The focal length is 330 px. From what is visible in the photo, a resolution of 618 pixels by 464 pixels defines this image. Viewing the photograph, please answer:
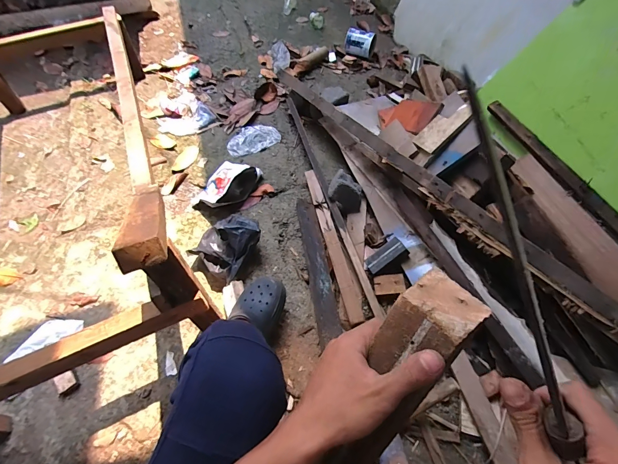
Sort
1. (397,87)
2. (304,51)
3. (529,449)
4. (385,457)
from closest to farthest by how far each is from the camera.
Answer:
(529,449)
(385,457)
(397,87)
(304,51)

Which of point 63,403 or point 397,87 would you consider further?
point 397,87

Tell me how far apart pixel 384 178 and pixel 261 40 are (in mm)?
1169

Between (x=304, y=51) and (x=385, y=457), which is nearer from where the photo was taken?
(x=385, y=457)

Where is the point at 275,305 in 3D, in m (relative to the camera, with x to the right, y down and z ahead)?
(-0.084, 0.185, 0.822)

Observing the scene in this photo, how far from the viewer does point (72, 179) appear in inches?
47.89

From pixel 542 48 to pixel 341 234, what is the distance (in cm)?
77.5

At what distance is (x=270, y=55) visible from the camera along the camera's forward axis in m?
1.632

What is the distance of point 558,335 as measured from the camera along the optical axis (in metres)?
0.768

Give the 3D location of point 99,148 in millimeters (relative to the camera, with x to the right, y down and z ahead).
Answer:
(-835, -332, 1298)

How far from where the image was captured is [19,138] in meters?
1.372

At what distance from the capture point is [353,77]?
1.512 m

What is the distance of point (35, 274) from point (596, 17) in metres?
1.722

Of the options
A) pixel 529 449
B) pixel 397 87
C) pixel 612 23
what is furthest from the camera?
pixel 397 87

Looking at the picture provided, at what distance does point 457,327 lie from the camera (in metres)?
0.251

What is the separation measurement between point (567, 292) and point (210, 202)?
0.984 metres

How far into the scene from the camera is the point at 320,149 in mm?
1282

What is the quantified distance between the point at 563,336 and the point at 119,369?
3.607ft

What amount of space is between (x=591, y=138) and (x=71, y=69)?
84.83 inches

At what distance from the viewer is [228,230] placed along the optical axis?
93.2 centimetres

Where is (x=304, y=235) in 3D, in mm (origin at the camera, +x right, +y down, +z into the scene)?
(-13, 10, 1010)

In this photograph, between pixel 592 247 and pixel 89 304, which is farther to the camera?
pixel 89 304

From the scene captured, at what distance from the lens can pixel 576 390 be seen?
219mm
